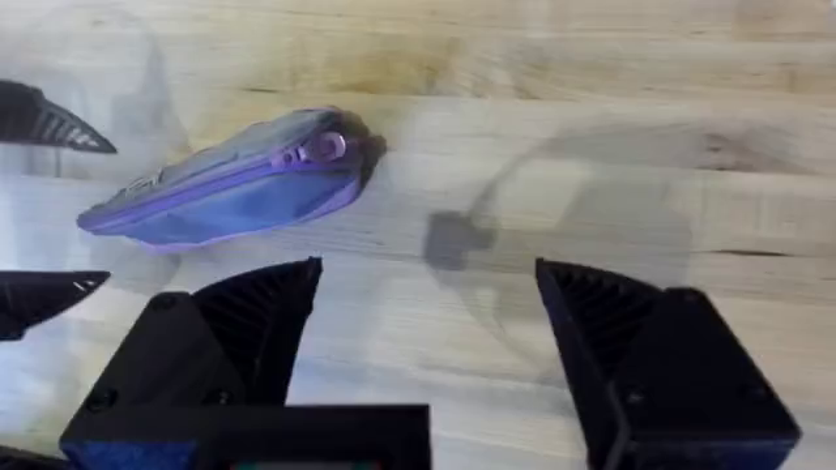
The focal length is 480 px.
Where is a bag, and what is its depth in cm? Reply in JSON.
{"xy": [265, 182], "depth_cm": 31.7}
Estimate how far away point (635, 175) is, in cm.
35.9
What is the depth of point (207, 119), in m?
0.426
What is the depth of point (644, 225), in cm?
36.0
